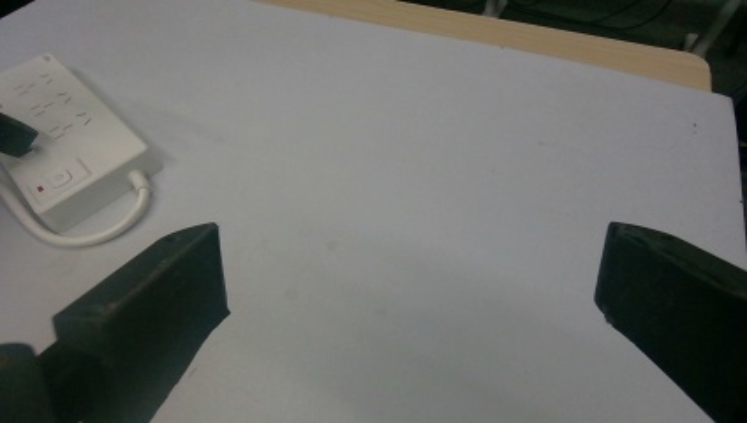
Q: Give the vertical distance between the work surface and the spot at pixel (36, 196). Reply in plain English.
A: Its height is 2.5 cm.
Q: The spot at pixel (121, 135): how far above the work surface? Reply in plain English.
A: Its height is 2.4 cm.
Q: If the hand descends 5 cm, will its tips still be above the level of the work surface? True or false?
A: True.
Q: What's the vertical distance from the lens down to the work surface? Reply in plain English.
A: The camera is at 22.5 cm.
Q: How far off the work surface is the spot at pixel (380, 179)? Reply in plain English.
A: It's 0.0 cm up.
